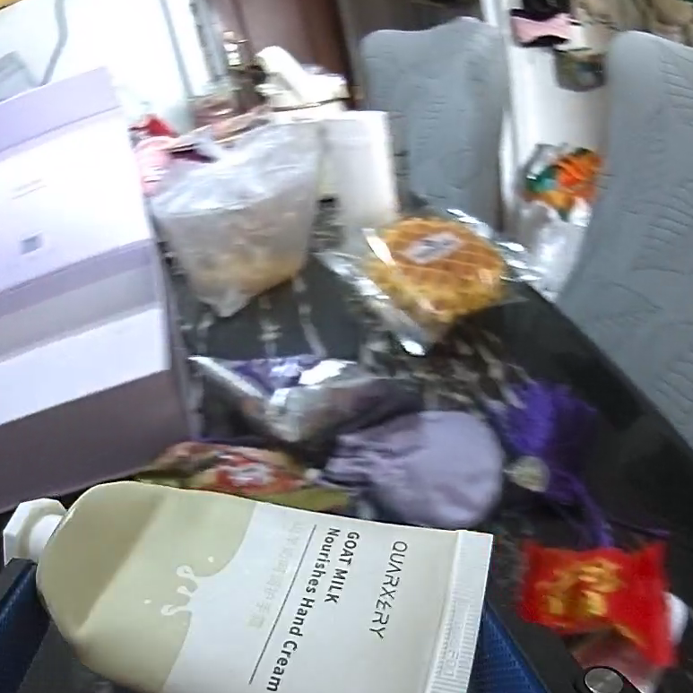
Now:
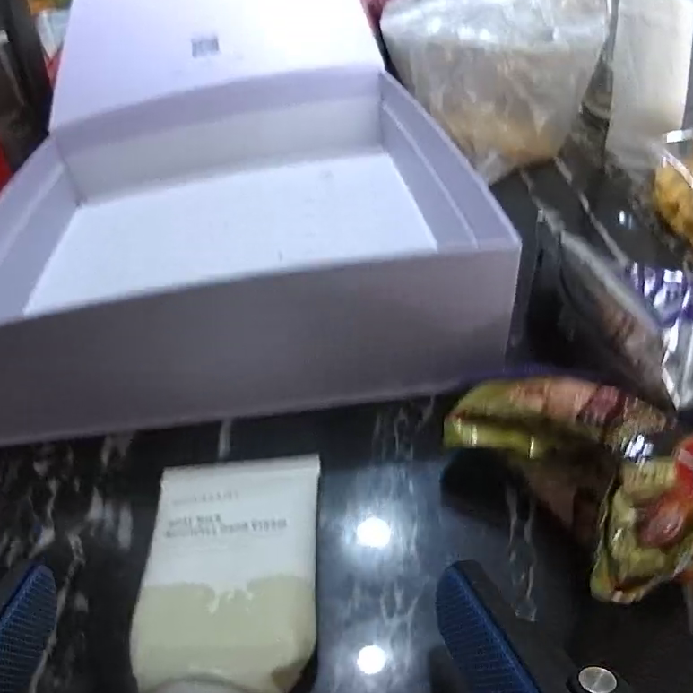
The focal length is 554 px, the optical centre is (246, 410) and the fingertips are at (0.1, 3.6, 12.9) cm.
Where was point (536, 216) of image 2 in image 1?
[257, 332]
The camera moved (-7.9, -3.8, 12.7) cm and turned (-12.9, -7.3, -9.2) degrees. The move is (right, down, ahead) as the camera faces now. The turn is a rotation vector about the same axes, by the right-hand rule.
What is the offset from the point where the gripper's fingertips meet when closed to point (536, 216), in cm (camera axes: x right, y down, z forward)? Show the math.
In image 1: (257, 332)
Lens distortion: too large to triangulate
Estimated depth: about 25.6 cm
Right of the camera: about 15.7 cm
Down from the camera: about -10.5 cm
Offset = (right, down, depth) - fingertips = (15.7, -10.5, 25.6) - (0.1, 3.6, 12.9) = (15.6, -14.1, 12.7) cm
Between the fingers? no
